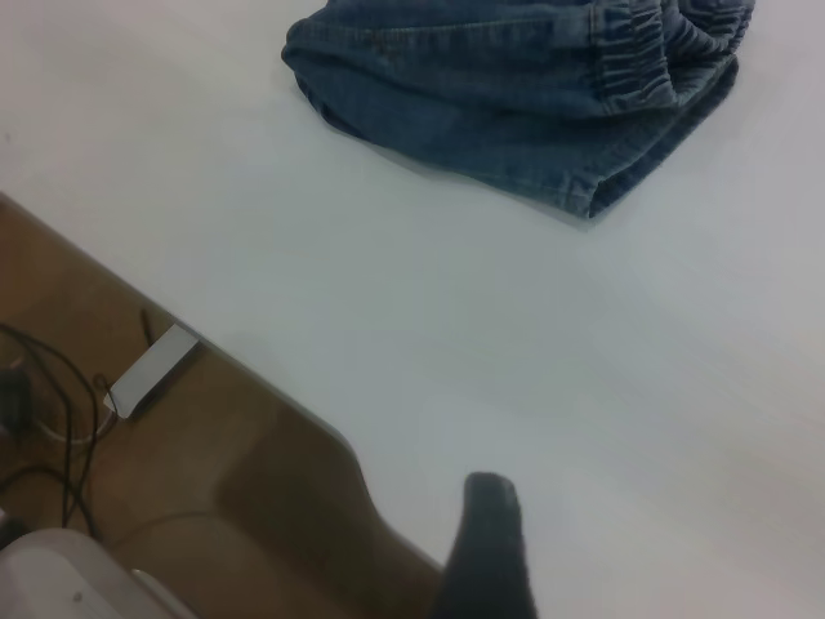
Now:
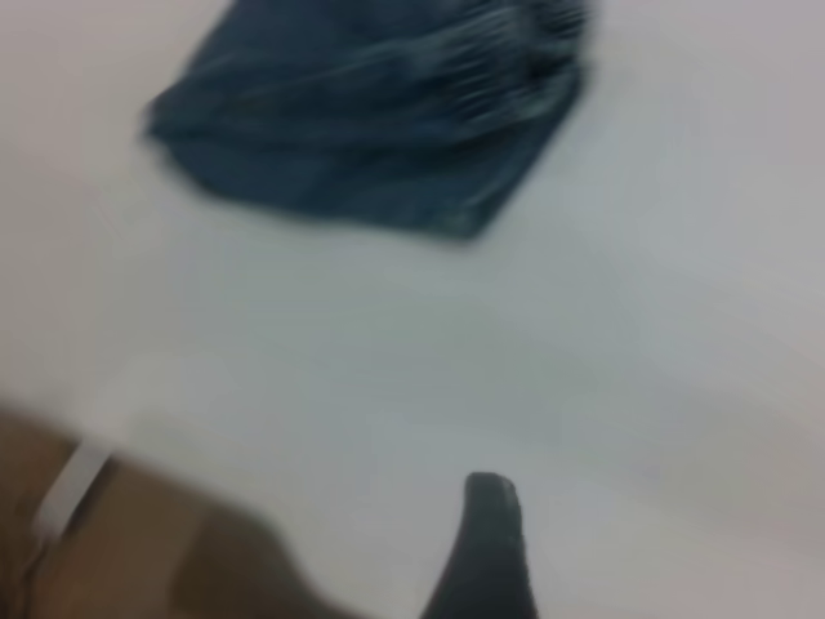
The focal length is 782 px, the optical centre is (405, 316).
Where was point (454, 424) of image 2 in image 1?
[531, 397]
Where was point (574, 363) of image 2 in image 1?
[667, 362]
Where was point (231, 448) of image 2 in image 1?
[308, 373]
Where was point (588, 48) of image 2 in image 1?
[744, 49]
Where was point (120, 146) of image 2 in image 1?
[255, 64]
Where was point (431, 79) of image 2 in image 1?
[579, 48]
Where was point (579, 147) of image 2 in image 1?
[715, 147]
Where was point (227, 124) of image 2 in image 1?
[364, 59]
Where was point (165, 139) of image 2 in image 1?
[299, 65]
